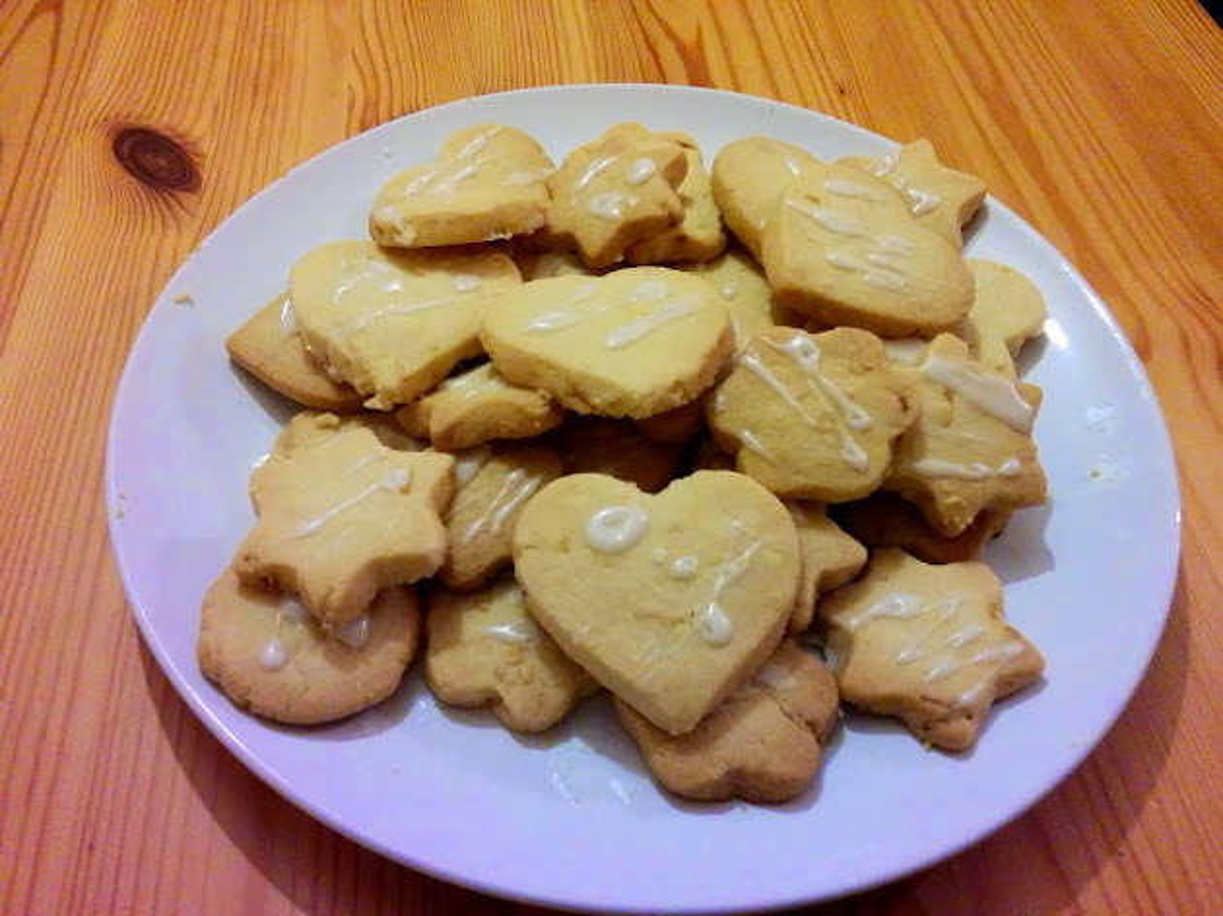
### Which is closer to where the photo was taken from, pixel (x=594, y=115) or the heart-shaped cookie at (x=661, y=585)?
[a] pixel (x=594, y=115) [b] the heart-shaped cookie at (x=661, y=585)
[b] the heart-shaped cookie at (x=661, y=585)

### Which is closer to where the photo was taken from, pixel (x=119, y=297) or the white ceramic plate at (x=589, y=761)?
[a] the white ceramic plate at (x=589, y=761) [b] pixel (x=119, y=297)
[a] the white ceramic plate at (x=589, y=761)

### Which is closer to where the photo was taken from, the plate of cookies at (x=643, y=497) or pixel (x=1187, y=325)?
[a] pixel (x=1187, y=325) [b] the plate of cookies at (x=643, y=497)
[b] the plate of cookies at (x=643, y=497)

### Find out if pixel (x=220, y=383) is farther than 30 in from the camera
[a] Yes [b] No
[b] No

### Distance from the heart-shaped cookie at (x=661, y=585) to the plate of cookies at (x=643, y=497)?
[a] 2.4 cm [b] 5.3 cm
[a] 2.4 cm

